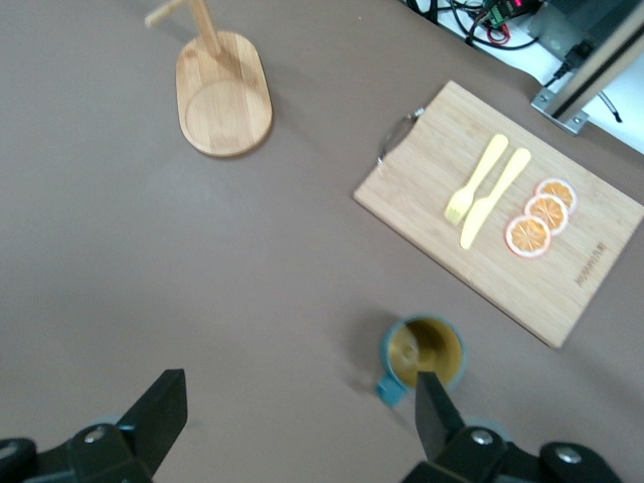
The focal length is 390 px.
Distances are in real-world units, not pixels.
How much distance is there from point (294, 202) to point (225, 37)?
0.30 m

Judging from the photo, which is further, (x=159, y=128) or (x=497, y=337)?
(x=159, y=128)

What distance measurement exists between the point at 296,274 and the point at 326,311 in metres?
0.06

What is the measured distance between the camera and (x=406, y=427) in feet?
1.57

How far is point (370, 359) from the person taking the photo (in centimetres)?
49.8

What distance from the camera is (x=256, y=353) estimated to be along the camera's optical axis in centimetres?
49.9

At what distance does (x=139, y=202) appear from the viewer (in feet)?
1.81

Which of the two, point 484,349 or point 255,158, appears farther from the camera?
point 255,158

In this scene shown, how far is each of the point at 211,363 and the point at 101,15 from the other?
1.943 feet

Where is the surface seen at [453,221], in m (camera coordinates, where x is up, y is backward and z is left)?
(0.032, -0.526, -0.173)

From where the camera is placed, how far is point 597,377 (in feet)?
1.61

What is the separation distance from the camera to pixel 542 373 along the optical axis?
493mm

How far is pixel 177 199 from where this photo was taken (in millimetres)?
553

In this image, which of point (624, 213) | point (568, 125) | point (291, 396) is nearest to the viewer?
point (291, 396)

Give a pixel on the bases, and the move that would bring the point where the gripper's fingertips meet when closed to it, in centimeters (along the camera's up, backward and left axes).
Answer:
(225, 109), offset (26.6, -41.6, 13.8)

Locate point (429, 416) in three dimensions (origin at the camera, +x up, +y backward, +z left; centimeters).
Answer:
(-5.7, -13.1, -3.5)

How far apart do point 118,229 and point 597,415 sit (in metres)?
0.67

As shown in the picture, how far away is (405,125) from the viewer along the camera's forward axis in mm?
582
